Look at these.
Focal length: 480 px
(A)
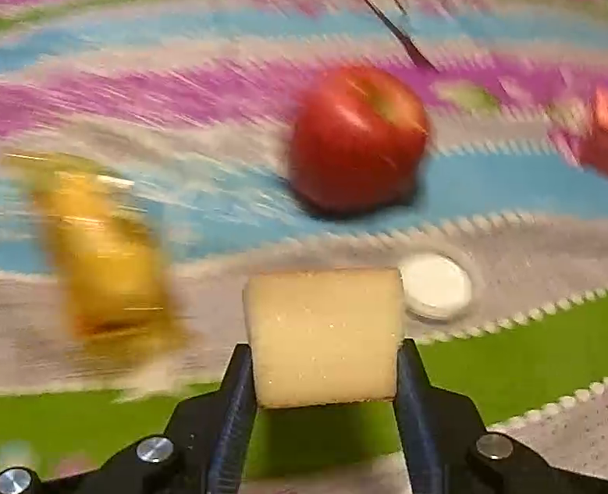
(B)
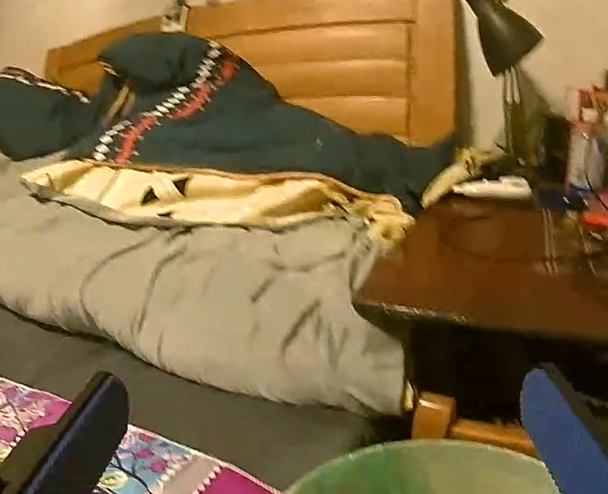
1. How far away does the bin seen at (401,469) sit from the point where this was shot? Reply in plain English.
0.341 m, roughly.
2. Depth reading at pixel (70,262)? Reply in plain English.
That's 0.667 m.
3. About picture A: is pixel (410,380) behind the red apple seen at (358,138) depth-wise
No
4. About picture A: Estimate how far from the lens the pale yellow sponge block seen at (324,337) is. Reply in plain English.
Roughly 0.108 m.
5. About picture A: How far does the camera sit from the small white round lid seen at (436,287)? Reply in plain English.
I'd say 0.216 m.
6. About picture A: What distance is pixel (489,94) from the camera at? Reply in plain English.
Looks like 0.334 m.
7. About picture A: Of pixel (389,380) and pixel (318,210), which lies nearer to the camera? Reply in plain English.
The nearer one is pixel (389,380).
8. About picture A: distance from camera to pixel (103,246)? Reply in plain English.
0.182 m, roughly.
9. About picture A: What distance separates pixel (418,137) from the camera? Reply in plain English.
I'd estimate 0.233 m.
